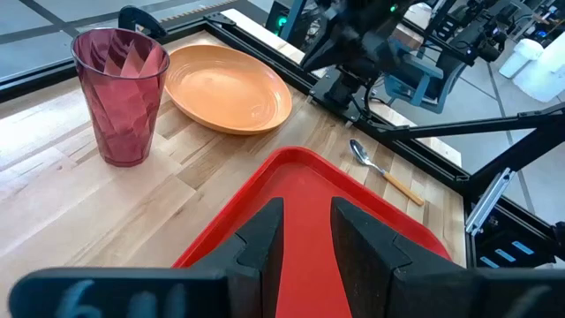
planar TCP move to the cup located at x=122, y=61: Left: 203 mm, up: 52 mm
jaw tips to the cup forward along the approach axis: 257 mm
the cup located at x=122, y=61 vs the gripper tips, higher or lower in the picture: Higher
